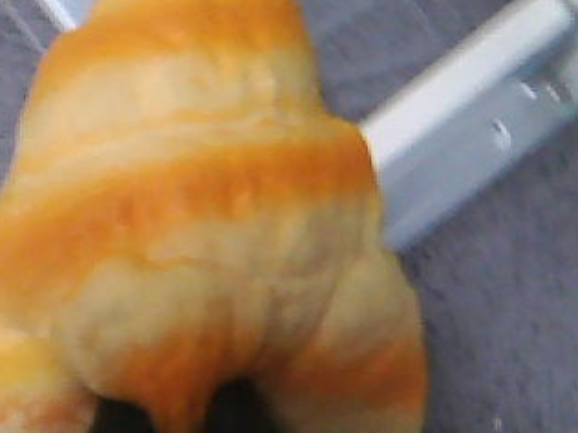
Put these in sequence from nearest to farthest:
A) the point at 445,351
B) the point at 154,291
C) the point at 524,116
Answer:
1. the point at 154,291
2. the point at 524,116
3. the point at 445,351

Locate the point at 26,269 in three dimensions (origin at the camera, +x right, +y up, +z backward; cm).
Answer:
(-3.5, -0.7, -11.6)

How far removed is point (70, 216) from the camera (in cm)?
11.6

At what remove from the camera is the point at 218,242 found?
11.4cm

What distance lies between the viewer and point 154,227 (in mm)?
114

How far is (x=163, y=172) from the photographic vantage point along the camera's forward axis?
11.6 centimetres

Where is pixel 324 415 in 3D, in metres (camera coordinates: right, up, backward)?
(0.005, -0.026, -0.120)

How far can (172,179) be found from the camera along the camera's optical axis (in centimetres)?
11.6

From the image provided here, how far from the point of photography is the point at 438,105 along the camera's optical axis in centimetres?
26.8

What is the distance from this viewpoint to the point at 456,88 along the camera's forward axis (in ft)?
0.88

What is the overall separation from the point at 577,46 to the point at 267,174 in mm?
185

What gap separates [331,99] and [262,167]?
0.18 metres

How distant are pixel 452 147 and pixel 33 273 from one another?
174 mm

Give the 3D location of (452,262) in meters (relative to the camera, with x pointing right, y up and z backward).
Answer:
(0.053, -0.015, -0.304)

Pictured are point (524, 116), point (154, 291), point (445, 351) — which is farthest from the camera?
point (445, 351)

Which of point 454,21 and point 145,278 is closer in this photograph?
point 145,278

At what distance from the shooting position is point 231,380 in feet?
0.37

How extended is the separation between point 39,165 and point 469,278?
20.6 centimetres

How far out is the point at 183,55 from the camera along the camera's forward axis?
0.12 metres

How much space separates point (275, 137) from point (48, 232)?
0.03m

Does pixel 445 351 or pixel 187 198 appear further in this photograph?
pixel 445 351

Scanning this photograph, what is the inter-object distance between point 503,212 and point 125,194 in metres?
0.21

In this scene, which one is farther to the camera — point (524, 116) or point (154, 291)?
point (524, 116)
